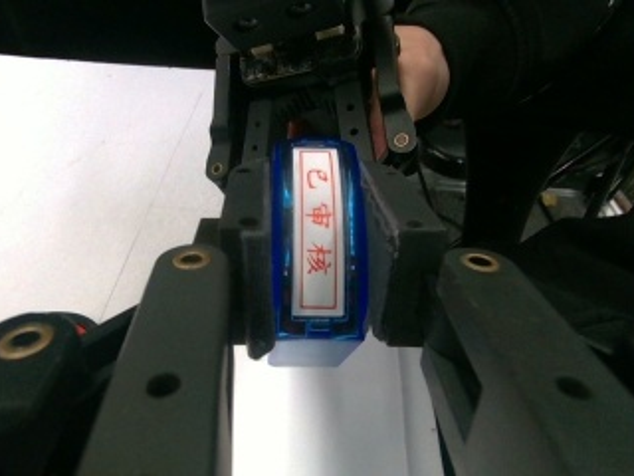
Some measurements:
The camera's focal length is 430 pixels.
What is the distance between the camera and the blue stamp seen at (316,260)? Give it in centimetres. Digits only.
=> 9.1
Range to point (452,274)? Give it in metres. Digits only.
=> 0.074
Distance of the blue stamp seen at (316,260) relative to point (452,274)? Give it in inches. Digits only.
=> 1.1
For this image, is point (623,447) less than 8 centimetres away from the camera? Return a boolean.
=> true
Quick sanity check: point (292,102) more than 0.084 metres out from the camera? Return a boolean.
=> true
